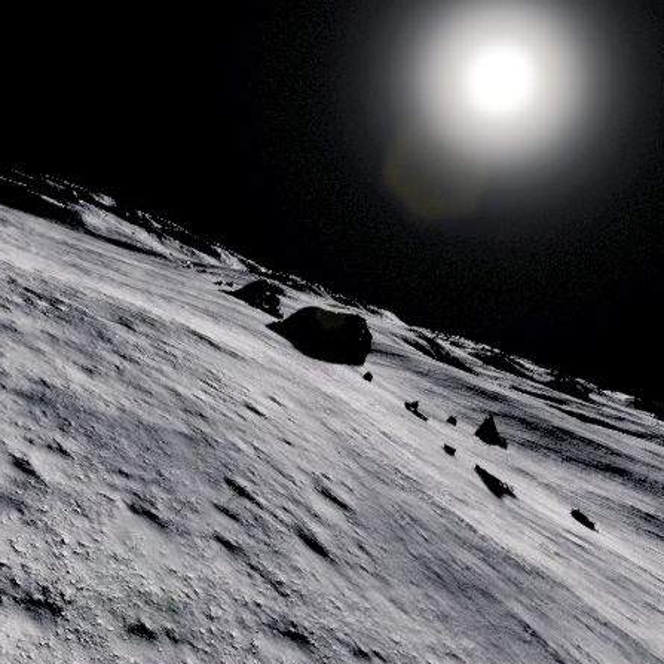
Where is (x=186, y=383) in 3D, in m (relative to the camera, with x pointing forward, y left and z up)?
(17.24, 5.49, -2.01)

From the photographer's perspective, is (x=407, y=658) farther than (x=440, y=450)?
No

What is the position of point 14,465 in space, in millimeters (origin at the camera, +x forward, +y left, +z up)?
(7775, 5676, -2396)

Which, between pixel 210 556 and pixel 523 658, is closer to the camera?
pixel 210 556

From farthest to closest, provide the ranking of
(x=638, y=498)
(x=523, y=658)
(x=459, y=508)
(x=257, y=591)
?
(x=638, y=498) > (x=459, y=508) > (x=523, y=658) > (x=257, y=591)

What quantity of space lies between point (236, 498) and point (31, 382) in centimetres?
595

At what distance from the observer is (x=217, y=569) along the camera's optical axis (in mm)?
8122

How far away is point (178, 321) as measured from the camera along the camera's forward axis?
102 ft

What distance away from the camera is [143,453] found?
1061 cm

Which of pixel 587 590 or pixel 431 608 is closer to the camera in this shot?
pixel 431 608

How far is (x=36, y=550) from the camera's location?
246 inches

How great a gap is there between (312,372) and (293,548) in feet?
91.9

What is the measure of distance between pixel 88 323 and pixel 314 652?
16739 mm

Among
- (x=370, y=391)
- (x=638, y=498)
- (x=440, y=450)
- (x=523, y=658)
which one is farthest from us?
(x=638, y=498)

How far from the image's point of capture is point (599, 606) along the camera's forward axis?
57.2 feet

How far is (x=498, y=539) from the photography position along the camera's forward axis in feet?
60.2

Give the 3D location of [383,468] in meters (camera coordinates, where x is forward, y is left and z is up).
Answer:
(19.43, -2.08, -5.72)

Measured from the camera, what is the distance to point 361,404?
34.6 meters

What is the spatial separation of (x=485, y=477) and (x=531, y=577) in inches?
696

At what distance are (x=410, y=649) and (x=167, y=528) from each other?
5.42 meters

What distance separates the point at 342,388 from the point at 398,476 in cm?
1878

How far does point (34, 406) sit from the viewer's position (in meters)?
10.2

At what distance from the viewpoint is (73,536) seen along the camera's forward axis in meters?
6.91
